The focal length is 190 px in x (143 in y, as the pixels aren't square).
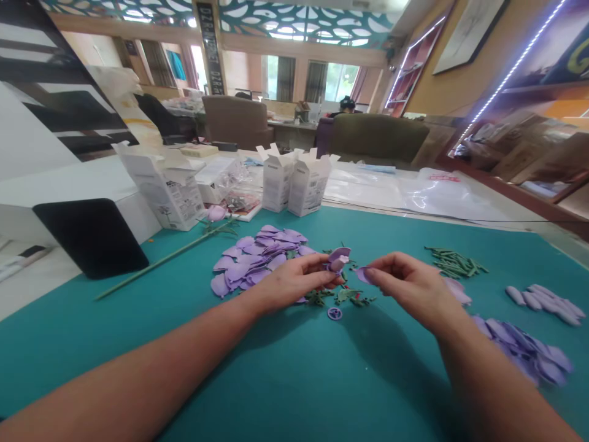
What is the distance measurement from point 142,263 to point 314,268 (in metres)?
0.312

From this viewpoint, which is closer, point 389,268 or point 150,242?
point 389,268

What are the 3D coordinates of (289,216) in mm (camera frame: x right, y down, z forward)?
(-14, -18, 577)

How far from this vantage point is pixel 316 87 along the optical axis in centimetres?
520.6

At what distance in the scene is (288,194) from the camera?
541mm

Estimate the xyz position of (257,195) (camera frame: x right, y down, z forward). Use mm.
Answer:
(-112, -105, 608)

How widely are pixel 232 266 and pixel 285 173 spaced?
0.302 meters

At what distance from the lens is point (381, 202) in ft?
2.229

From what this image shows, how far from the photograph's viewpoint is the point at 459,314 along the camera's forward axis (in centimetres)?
17.7

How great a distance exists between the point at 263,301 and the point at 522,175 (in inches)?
46.65

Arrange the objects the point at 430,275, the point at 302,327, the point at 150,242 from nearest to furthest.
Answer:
the point at 430,275
the point at 302,327
the point at 150,242

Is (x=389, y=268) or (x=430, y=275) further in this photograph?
(x=389, y=268)

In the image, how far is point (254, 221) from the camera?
0.529 meters

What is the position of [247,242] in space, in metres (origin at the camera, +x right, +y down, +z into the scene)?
(-0.105, 0.063, 0.444)

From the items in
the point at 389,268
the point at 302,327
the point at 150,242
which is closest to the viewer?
the point at 389,268

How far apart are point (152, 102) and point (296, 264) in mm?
3325

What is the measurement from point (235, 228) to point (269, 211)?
0.130 metres

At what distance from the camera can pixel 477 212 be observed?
68.0cm

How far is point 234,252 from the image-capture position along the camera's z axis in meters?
0.413

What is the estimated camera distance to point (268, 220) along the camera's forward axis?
0.545m

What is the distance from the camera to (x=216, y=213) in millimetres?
437

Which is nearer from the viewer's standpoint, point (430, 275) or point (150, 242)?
point (430, 275)

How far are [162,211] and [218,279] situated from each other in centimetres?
23.8
